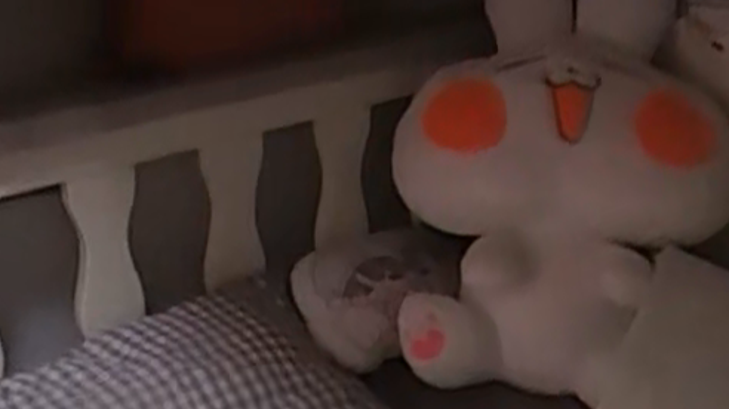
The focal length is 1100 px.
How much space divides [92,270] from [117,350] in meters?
0.16

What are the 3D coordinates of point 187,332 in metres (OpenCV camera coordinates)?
(-0.226, 0.164, 1.418)

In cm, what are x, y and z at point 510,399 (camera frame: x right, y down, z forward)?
(19.4, 25.9, 145.3)

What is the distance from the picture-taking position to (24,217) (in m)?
1.41

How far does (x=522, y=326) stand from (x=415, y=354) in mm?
149

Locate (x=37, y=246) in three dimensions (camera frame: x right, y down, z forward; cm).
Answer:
(-42.7, 5.5, 145.6)

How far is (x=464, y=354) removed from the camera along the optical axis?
1.47m

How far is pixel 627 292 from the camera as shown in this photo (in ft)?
4.79

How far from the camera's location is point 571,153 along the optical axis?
1437mm

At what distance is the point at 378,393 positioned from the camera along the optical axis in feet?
4.91

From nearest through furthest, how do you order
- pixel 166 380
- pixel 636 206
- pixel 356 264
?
1. pixel 166 380
2. pixel 636 206
3. pixel 356 264

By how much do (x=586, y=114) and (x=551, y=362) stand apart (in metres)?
0.34

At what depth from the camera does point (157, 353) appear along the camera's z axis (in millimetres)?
1373

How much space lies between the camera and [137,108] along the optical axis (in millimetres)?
1382

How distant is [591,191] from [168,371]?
59.2cm

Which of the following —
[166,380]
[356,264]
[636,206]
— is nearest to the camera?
[166,380]

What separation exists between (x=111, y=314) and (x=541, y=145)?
0.65 metres

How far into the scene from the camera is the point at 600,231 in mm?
1477

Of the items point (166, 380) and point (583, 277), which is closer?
point (166, 380)

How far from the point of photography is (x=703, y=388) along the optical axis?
1.29 m

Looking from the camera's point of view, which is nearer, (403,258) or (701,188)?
(701,188)

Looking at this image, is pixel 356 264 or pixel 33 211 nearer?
pixel 33 211

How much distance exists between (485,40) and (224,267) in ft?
1.67
